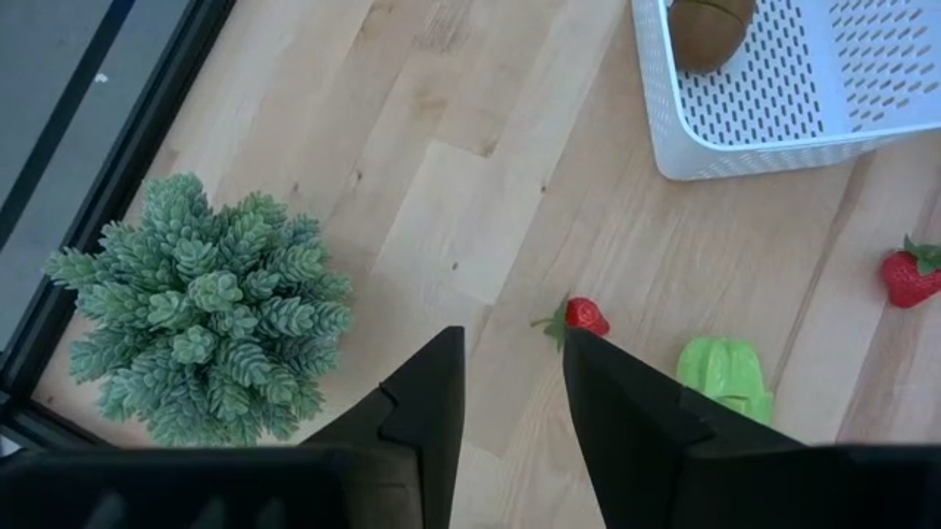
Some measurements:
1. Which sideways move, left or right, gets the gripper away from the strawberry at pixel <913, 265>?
left
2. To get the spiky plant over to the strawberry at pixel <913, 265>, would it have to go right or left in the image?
right
